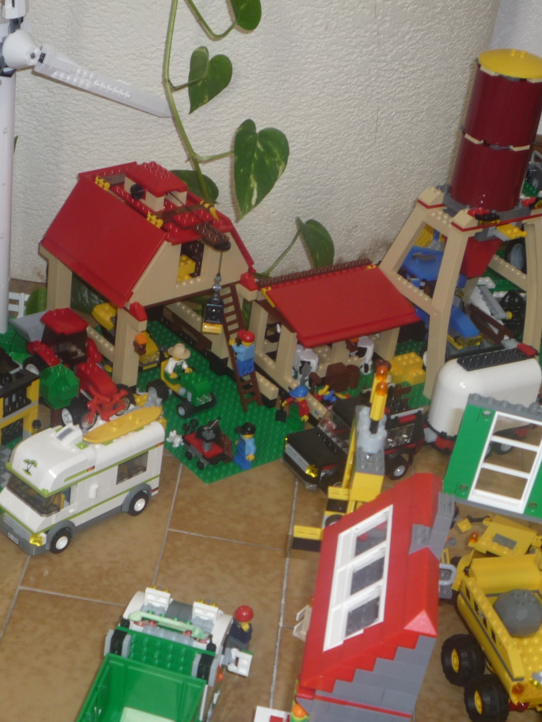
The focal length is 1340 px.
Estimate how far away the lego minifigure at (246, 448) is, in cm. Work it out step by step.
Edge pixels: (249, 422), (242, 469)
Physical span ≈ 4.1 cm
Apparent span = √((249 − 242)² + (469 − 422)²) = 48 px
Depth = focal length × physical span / apparent span = 1340 × 4.1 / 48 = 114.5 cm
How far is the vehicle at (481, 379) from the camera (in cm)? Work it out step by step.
Edge pixels: (424, 432), (539, 365)
Physical span ≈ 11.8 cm
Apparent span = √((539 − 424)² + (432 − 365)²) = 133 px
Depth = focal length × physical span / apparent span = 1340 × 11.8 / 133 = 118.9 cm
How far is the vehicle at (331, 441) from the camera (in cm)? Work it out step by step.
Edge pixels: (283, 455), (423, 426)
Physical span ≈ 12.3 cm
Apparent span = √((423 − 283)² + (455 − 426)²) = 143 px
Depth = focal length × physical span / apparent span = 1340 × 12.3 / 143 = 115.3 cm
